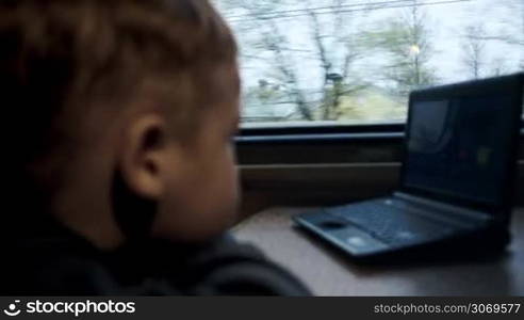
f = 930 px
Teleop here, how wide is the laptop screen so I can set the jaws in metres? Return JSON.
Answer: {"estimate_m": 0.27}
